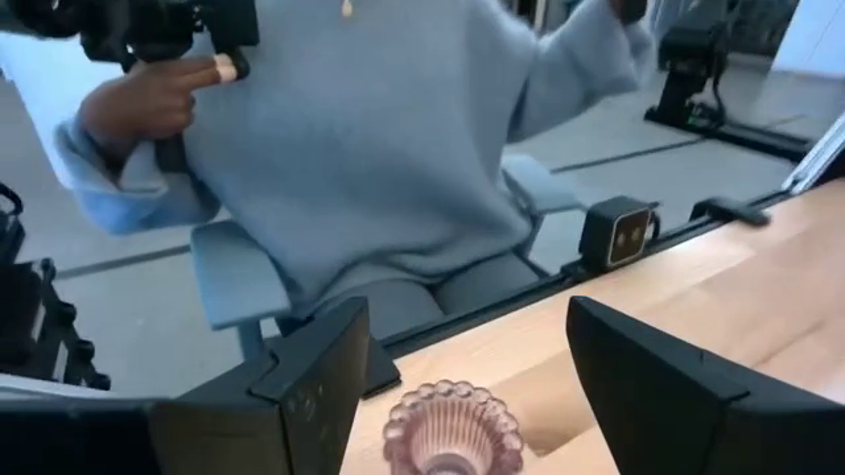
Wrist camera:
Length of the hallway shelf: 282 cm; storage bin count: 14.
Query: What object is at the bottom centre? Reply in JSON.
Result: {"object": "pink ribbed glass holder with a scalloped rim"}
Query: How far vertically does the pink holder at (x=449, y=429) sit from the gripper's forward line, in the gripper's own frame? (in cm)
Result: 3.8 cm down
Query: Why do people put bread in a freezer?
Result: Freezing bread slows spoilage so it keeps for longer.
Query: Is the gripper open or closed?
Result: It's open.
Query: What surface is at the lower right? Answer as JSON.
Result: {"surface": "light wooden tabletop"}
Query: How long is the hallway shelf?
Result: The hallway shelf is 282 cm long.
